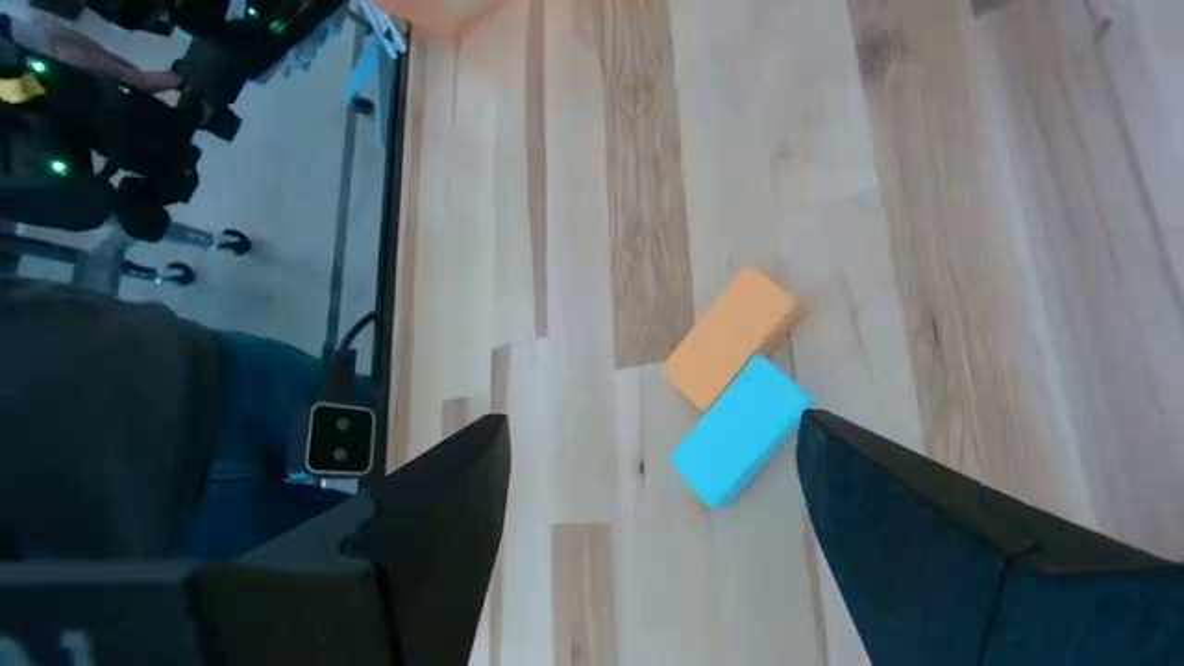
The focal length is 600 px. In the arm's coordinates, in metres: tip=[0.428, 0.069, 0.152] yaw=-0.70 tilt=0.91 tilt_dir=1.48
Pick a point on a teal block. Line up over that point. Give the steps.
Teal block: at (735, 431)
Where the gripper would land: (867, 498)
Gap right in the image ≈ -0.044 m
Gap up in the image ≈ 0.027 m
Image right, in the arm's axes = (cos(yaw), sin(yaw)) = (cos(-0.70), sin(-0.70)) = (0.765, -0.644)
Image up, in the arm's axes = (-sin(yaw), cos(yaw)) = (0.644, 0.765)
Move = gap right * image right + gap up * image up = -0.044 * (0.765, -0.644) + 0.027 * (0.644, 0.765) = (-0.016, 0.049) m
Goal = tip + move = (0.428, 0.069) + (-0.016, 0.049) = (0.412, 0.118) m
Length of the move = sqrt((-0.016)^2 + 0.049^2) = 0.052 m
Lined up before moving (within 0.02 m)? 0.052 >= 0.02, so no
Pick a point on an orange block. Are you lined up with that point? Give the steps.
Orange block: at (729, 333)
Where the gripper would land: (867, 498)
Gap right in the image ≈ -0.042 m
Gap up in the image ≈ 0.068 m
Image right, in the arm's axes = (cos(yaw), sin(yaw)) = (cos(-0.70), sin(-0.70)) = (0.765, -0.644)
Image up, in the arm's axes = (-sin(yaw), cos(yaw)) = (0.644, 0.765)
Move = gap right * image right + gap up * image up = -0.042 * (0.765, -0.644) + 0.068 * (0.644, 0.765) = (0.012, 0.079) m
Goal = tip + move = (0.428, 0.069) + (0.012, 0.079) = (0.440, 0.148) m
Length of the move = sqrt(0.012^2 + 0.079^2) = 0.080 m
Lined up (within 0.02 m)? 0.080 >= 0.02, so no
